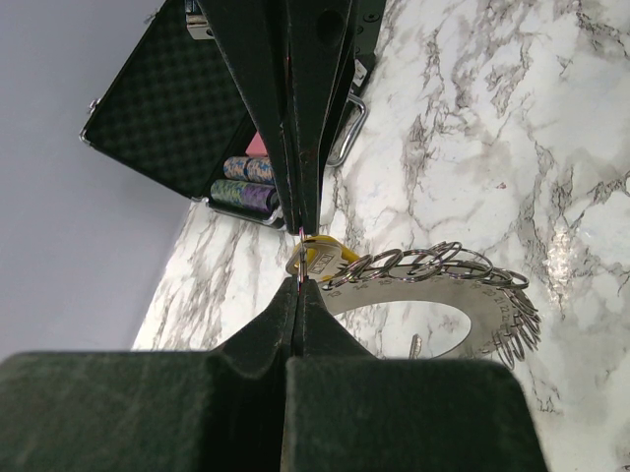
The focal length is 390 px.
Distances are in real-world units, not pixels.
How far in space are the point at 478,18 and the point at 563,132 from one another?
0.218 meters

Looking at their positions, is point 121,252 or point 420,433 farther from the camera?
point 121,252

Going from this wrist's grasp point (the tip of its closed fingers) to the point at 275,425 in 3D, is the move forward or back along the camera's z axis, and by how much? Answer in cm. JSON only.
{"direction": "back", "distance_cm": 9.1}

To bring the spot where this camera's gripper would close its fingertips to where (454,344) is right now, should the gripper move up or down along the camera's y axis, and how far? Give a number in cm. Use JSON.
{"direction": "down", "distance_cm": 6.3}

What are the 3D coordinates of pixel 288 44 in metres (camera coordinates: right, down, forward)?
(-0.008, -0.057, 0.112)

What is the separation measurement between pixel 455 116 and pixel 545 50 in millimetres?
99

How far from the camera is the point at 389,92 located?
50.4 centimetres

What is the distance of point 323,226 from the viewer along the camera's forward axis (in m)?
0.473

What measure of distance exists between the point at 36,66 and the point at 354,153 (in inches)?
20.87

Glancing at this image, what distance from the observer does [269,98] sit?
121 millimetres

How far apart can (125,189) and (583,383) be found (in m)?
0.713

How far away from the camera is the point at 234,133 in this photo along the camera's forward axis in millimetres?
671

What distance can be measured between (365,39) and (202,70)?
57.5cm

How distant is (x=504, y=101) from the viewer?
37.5cm

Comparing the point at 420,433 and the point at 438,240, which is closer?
the point at 420,433

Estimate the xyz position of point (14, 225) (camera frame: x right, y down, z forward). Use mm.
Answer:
(-453, -22, 569)

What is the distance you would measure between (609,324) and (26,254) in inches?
28.04

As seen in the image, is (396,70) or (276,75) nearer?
(276,75)

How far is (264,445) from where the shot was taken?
0.204ft

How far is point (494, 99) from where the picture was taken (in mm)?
384

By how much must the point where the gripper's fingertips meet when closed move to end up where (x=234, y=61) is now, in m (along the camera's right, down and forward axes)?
(-0.018, -0.072, -0.036)

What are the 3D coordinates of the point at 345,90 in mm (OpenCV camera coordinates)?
(12, -65, 166)

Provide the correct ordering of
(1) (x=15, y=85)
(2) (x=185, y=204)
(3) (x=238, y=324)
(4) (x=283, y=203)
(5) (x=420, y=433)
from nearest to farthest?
(5) (x=420, y=433)
(4) (x=283, y=203)
(3) (x=238, y=324)
(1) (x=15, y=85)
(2) (x=185, y=204)

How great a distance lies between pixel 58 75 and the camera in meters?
0.625

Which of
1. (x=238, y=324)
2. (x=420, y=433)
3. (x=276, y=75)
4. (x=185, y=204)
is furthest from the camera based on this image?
(x=185, y=204)

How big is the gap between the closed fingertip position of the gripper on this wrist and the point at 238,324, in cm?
37.0

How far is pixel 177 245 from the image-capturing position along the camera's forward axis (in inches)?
28.59
